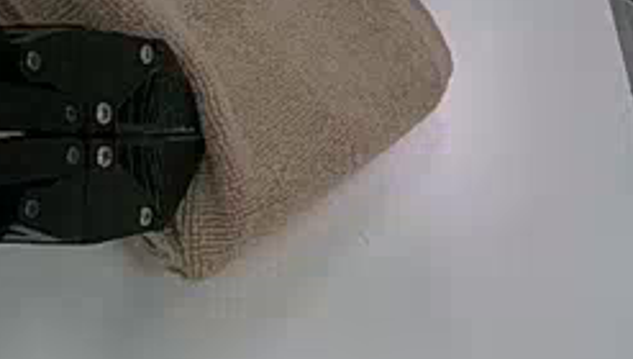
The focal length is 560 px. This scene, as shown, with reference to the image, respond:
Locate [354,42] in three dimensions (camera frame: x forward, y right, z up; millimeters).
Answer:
(291, 21, 73)

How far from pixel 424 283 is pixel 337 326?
0.175 ft

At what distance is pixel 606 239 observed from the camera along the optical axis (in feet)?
1.141

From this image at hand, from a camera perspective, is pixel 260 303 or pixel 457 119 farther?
pixel 457 119

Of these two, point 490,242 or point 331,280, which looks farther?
point 490,242

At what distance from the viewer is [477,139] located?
33.2 cm

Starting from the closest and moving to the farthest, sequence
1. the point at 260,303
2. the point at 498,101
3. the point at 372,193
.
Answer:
the point at 260,303, the point at 372,193, the point at 498,101

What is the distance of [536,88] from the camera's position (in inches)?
14.78

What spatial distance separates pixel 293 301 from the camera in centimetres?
24.8

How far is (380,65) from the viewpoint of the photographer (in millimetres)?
295

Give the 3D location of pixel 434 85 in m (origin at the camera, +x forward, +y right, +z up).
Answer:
(0.310, 0.067, 0.053)

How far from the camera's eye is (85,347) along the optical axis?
0.682ft

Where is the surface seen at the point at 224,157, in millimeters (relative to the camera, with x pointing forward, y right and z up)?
(231, -36, 9)

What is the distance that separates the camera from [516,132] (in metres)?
0.350

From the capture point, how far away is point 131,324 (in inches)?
8.55

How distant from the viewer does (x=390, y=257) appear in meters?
0.277

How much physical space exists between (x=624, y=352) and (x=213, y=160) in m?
0.265

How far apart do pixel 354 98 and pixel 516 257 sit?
131 mm

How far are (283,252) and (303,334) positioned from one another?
36 mm

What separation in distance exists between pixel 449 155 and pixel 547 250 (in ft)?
0.272

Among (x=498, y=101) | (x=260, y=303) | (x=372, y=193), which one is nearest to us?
(x=260, y=303)

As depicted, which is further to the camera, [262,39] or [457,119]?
[457,119]

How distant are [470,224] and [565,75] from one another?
0.169m
